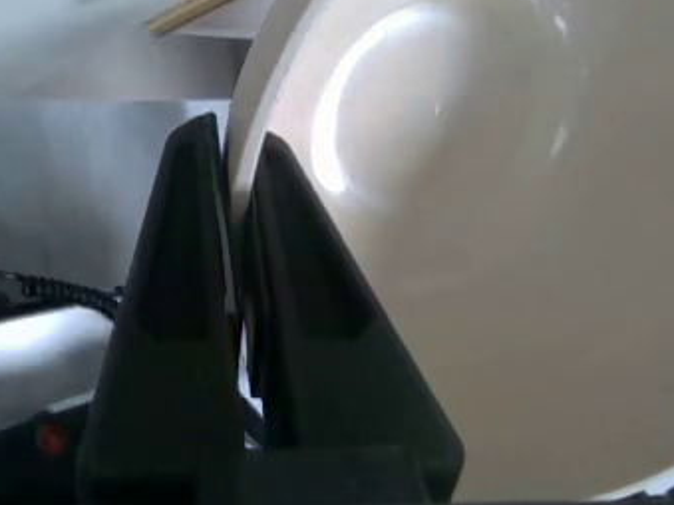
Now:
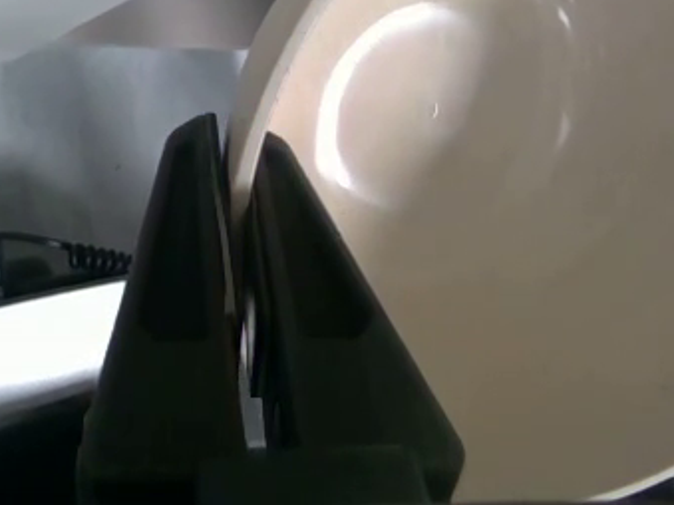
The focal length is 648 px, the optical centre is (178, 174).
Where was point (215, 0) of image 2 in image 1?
[157, 59]
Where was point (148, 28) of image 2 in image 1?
[102, 84]
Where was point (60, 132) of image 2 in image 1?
[20, 179]
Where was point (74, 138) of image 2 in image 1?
[33, 184]
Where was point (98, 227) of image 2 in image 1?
[57, 265]
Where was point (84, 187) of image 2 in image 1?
[43, 229]
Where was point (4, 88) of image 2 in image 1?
out of view
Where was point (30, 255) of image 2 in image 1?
out of view
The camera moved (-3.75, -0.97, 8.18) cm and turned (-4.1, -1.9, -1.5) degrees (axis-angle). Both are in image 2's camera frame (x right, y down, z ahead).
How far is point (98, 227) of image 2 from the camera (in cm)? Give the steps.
In image 1: (57, 265)
Lens distortion: small
With the camera's turn undone = (57, 265) rotated by (4.1, 1.9, 1.5) degrees = (78, 215)
Shift in x = 78 − 98 = -20 px
Pixels from centre = 78 − 178 = -100 px
Depth = (focal length × move right − pixels from centre × move ahead) / shift = (648 × (-3.75) − (-100) × 8.18) / (-20) = (-2430 − (-818)) / (-20) = -1612 / (-20) = 80.6 cm
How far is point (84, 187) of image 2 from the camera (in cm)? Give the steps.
In image 1: (43, 229)
Lens distortion: small
With the camera's turn undone = (43, 229) rotated by (4.1, 1.9, 1.5) degrees = (65, 179)
Shift in x = 65 − 84 = -19 px
Pixels from centre = 65 − 178 = -113 px
Depth = (focal length × move right − pixels from centre × move ahead) / shift = (648 × (-3.75) − (-113) × 8.18) / (-19) = (-2430 − (-924.34)) / (-19) = -1505.66 / (-19) = 79.2 cm
